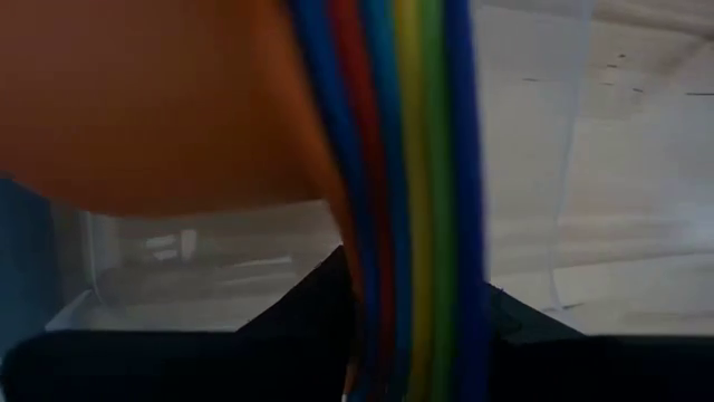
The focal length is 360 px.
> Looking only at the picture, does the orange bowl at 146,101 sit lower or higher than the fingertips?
higher
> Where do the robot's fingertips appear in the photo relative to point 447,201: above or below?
below
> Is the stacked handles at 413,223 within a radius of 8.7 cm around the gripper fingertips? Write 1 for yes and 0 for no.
1
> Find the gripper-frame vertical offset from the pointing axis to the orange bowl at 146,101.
up: 4.8 cm
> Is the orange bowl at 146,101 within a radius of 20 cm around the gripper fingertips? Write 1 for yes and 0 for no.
1
